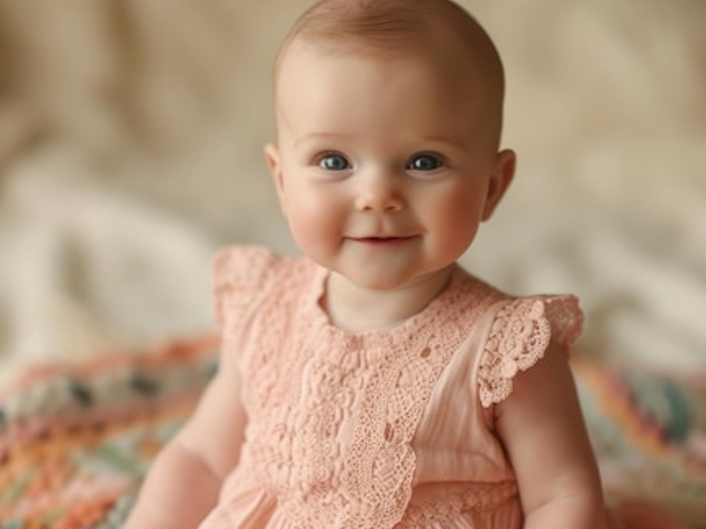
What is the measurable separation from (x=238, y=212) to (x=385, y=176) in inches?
39.7

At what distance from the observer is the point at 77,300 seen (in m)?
1.48

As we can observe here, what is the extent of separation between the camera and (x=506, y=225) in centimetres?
171

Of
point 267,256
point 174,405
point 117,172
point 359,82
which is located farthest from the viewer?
point 117,172

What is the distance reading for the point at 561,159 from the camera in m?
1.86

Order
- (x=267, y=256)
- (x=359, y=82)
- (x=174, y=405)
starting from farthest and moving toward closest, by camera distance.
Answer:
(x=174, y=405) → (x=267, y=256) → (x=359, y=82)

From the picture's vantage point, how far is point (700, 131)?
1.81 meters

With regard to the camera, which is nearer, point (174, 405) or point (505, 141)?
point (174, 405)

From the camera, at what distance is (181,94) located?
6.46 ft

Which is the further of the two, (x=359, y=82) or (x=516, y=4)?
(x=516, y=4)

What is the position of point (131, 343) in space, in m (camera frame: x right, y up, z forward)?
(-0.26, -0.09, 1.39)

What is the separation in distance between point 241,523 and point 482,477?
0.57ft

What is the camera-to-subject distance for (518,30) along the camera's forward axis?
1.92m

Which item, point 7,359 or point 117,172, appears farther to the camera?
point 117,172

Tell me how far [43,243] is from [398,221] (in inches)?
38.7

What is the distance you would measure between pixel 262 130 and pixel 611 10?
60 cm

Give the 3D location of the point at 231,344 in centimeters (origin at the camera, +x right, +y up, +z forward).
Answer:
(-9, -6, 89)

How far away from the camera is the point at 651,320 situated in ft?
4.88

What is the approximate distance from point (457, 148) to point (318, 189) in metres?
0.09

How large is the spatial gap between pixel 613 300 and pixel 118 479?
2.35 ft

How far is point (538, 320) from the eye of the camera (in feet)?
2.52

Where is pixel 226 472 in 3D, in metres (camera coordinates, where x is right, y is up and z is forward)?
(-0.10, -0.16, 0.91)

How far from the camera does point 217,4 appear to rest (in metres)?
2.02
